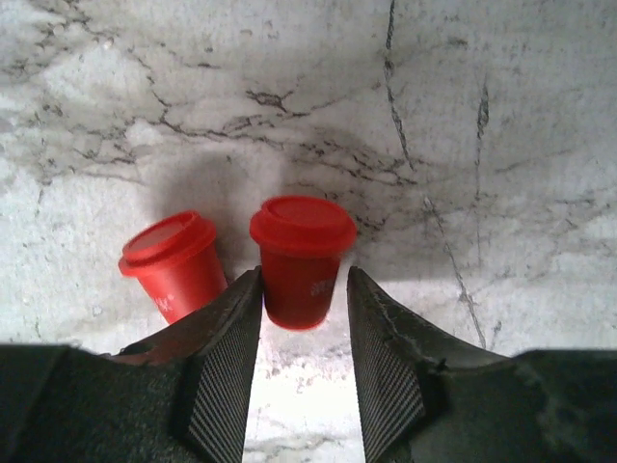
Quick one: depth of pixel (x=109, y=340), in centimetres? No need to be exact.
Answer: The camera is 18 centimetres from pixel (x=109, y=340).
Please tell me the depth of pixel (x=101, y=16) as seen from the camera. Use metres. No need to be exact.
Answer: 0.14 metres from the camera.
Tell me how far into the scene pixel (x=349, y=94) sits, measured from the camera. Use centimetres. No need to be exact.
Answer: Estimated at 14 centimetres.
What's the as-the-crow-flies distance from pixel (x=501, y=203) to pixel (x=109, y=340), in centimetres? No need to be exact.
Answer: My estimate is 18 centimetres.
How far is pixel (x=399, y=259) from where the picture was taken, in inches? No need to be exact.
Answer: The camera is 6 inches from pixel (x=399, y=259).
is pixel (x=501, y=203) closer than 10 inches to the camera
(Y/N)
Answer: Y
